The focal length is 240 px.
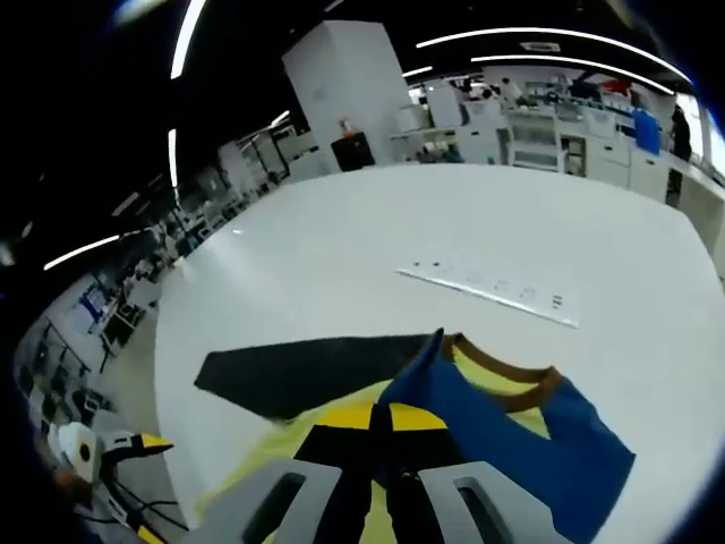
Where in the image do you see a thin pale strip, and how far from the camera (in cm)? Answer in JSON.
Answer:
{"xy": [487, 288], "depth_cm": 31.4}

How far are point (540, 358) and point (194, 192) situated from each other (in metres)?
5.656

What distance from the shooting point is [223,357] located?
0.377 metres

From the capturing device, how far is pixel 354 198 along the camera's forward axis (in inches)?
30.86

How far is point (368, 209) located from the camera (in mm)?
662

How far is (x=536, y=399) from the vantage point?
179 mm

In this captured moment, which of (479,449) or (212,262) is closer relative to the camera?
(479,449)

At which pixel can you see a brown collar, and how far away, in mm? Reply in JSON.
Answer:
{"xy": [505, 368], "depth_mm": 220}

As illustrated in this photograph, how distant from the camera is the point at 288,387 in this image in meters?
0.292

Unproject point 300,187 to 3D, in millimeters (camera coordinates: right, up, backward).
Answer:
(-463, 640, -1326)

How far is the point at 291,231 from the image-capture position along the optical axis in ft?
2.406

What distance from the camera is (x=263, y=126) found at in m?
3.895

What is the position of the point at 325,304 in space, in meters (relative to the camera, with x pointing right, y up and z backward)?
(-0.085, -0.021, -0.399)

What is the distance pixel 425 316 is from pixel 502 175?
1.918ft

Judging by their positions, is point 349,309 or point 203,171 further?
point 203,171

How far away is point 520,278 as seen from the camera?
0.306 metres

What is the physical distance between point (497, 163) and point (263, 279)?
80.34 inches

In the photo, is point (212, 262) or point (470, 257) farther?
point (212, 262)

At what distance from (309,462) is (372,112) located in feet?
9.697
